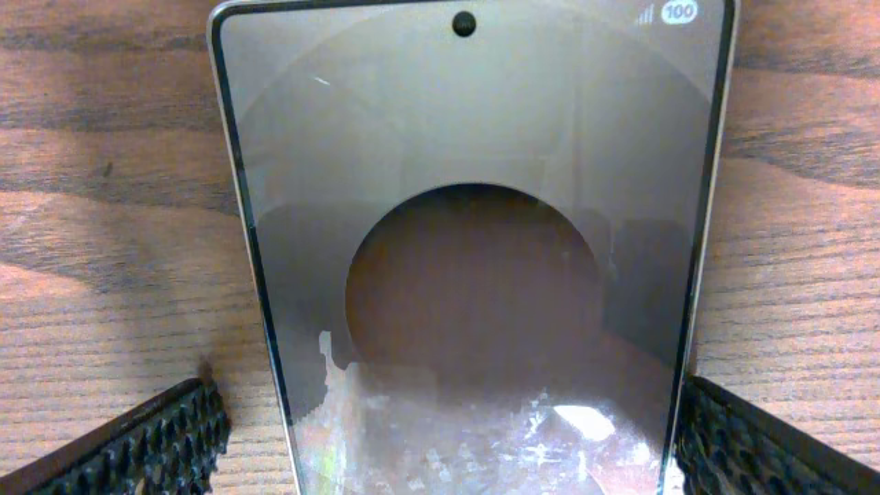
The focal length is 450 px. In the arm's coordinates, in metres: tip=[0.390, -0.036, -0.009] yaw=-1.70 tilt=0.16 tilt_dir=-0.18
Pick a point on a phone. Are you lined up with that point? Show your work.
Phone: pixel (475, 139)
Where the gripper would land: (438, 406)
Offset right in the picture ≈ 0.005 m
Offset up in the picture ≈ 0.056 m
Picture right, in the arm's axes = (cos(yaw), sin(yaw)) = (cos(-1.70), sin(-1.70)) = (-0.129, -0.992)
Picture up, in the arm's axes = (-sin(yaw), cos(yaw)) = (0.992, -0.129)
Move = offset right × picture right + offset up × picture up = 0.005 × (-0.129, -0.992) + 0.056 × (0.992, -0.129) = (0.055, -0.012) m
New position = tip + move = (0.390, -0.036) + (0.055, -0.012) = (0.445, -0.048) m
Length of the move = √(0.055² + (-0.012)²) = 0.056 m
Lined up (within 0.02 m)? 0.056 ≥ 0.02, so no
